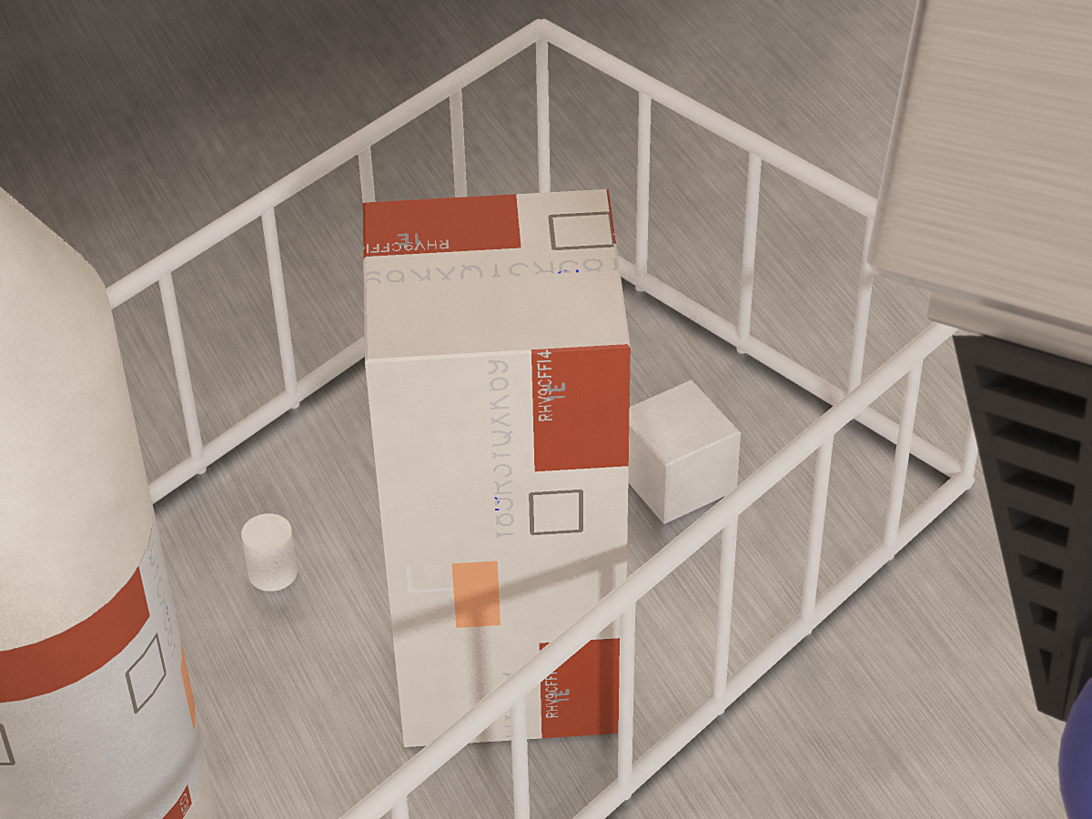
Input: Compute the depth of the cap seen at column 269, row 551 in camera coordinates. Give it in centimetres.
Output: Maybe 79.4 cm.
Input: Please report the distance between the lens and the cube seen at column 682, row 451. Give it in centimetres.
Output: Maybe 81.0 cm.
Input: I'd like the distance from the camera to the box seen at column 499, row 449. Give it in centimetres.
Output: About 65.6 cm from the camera.
Input: How far away from the viewer does pixel column 907, row 492 sit? Give it in centimetres.
Output: Maybe 83.9 cm.
